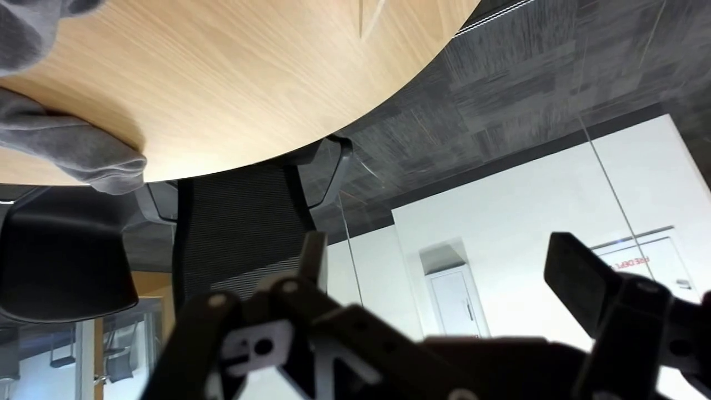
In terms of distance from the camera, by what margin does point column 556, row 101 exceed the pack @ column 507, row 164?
I don't see any pack in this image.

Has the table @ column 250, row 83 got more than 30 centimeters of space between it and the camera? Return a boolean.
true

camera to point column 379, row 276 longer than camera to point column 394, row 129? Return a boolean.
true

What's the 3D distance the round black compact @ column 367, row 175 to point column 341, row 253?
I don't see a round black compact.

